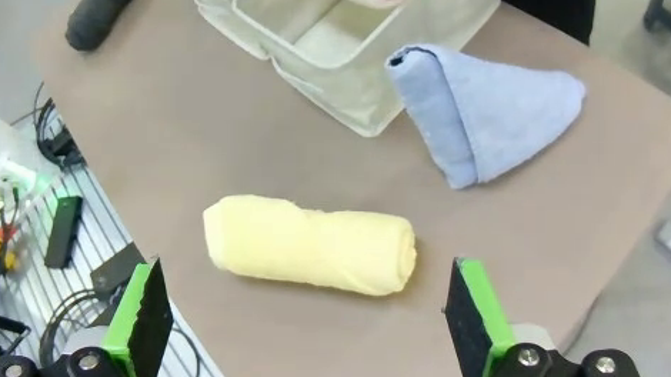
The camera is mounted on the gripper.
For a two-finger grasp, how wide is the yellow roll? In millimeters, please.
79
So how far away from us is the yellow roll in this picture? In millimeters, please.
518
